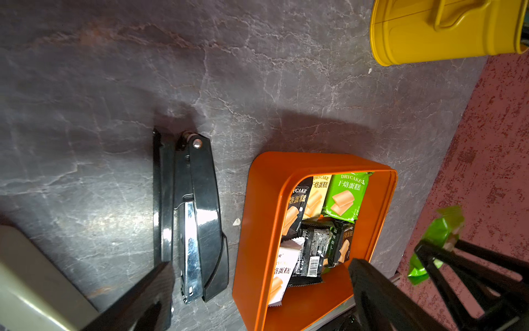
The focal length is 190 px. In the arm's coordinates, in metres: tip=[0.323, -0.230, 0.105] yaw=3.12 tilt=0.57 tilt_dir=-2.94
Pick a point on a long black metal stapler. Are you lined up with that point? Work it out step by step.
Long black metal stapler: pixel (184, 186)
Where the gripper would land: (217, 206)
Offset right in the image ≈ -0.021 m
Offset up in the image ≈ 0.022 m
Image right, in the arm's axes = (cos(yaw), sin(yaw)) = (cos(3.12), sin(3.12)) = (-1.000, 0.022)
Image up, in the arm's axes = (-sin(yaw), cos(yaw)) = (-0.022, -1.000)
Move = offset right * image right + offset up * image up = -0.021 * (-1.000, 0.022) + 0.022 * (-0.022, -1.000) = (0.021, -0.022) m
Goal = tip + move = (0.323, -0.230) + (0.021, -0.022) = (0.344, -0.252) m
Length of the move = sqrt(0.021^2 + (-0.022)^2) = 0.030 m
Lined up (within 0.02 m)? 0.030 >= 0.02, so no
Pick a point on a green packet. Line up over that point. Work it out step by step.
Green packet: pixel (348, 185)
Where the gripper would land: (217, 206)
Offset right in the image ≈ 0.168 m
Offset up in the image ≈ -0.026 m (measured in the arm's xy plane; from this camera angle, the point appears above the landing spot)
Image right, in the arm's axes = (cos(yaw), sin(yaw)) = (cos(3.12), sin(3.12)) = (-1.000, 0.022)
Image up, in the arm's axes = (-sin(yaw), cos(yaw)) = (-0.022, -1.000)
Move = offset right * image right + offset up * image up = 0.168 * (-1.000, 0.022) + (-0.026) * (-0.022, -1.000) = (-0.167, 0.030) m
Goal = tip + move = (0.323, -0.230) + (-0.167, 0.030) = (0.156, -0.200) m
Length of the move = sqrt((-0.167)^2 + 0.030^2) = 0.170 m
Already lined up (within 0.02 m)? 0.170 >= 0.02, so no
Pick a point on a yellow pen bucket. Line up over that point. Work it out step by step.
Yellow pen bucket: pixel (419, 30)
Where the gripper would land: (217, 206)
Offset right in the image ≈ 0.204 m
Offset up in the image ≈ 0.131 m
Image right, in the arm's axes = (cos(yaw), sin(yaw)) = (cos(3.12), sin(3.12)) = (-1.000, 0.022)
Image up, in the arm's axes = (-sin(yaw), cos(yaw)) = (-0.022, -1.000)
Move = offset right * image right + offset up * image up = 0.204 * (-1.000, 0.022) + 0.131 * (-0.022, -1.000) = (-0.207, -0.127) m
Goal = tip + move = (0.323, -0.230) + (-0.207, -0.127) = (0.116, -0.357) m
Length of the move = sqrt((-0.207)^2 + (-0.127)^2) = 0.243 m
Already lined up (within 0.02 m)? 0.243 >= 0.02, so no
